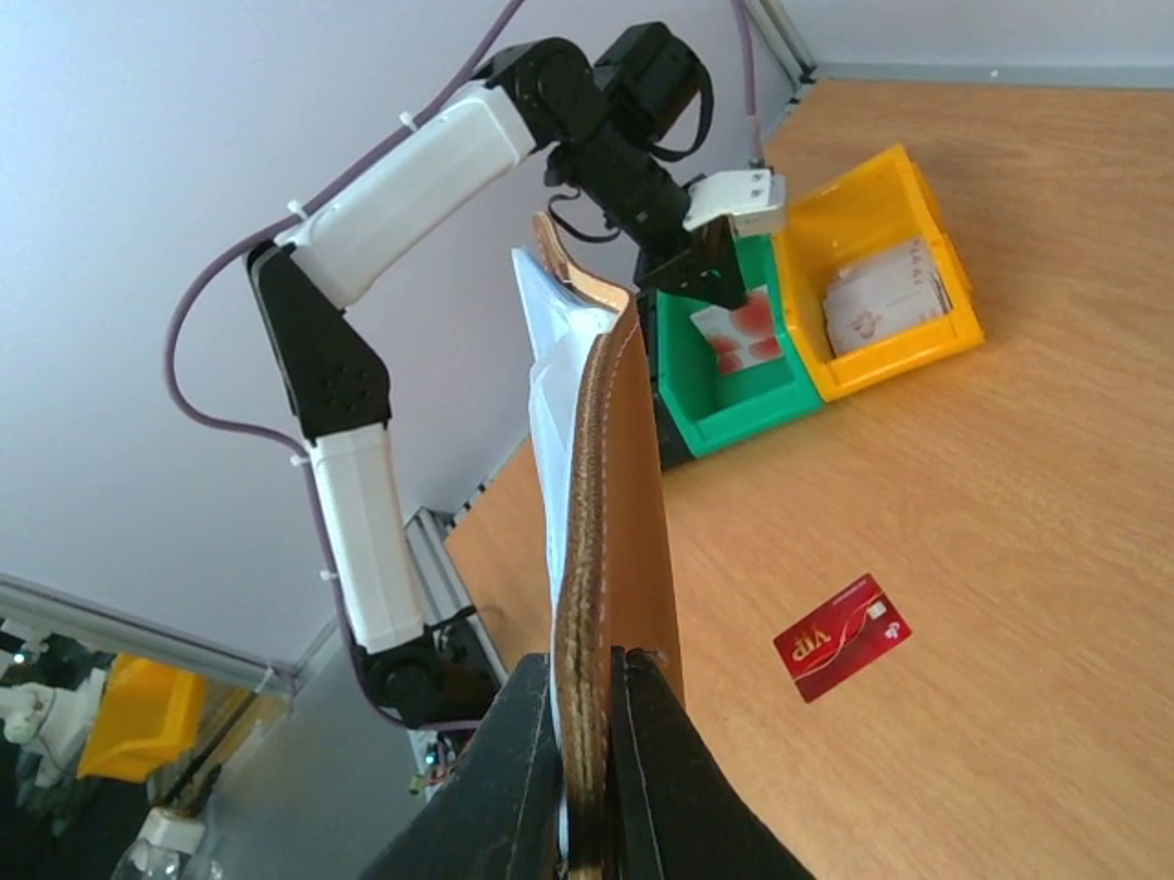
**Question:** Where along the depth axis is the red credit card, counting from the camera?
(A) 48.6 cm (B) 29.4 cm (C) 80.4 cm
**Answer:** (A)

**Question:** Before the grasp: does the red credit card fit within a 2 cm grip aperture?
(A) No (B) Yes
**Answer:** (A)

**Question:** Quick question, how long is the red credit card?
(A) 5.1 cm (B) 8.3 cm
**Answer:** (B)

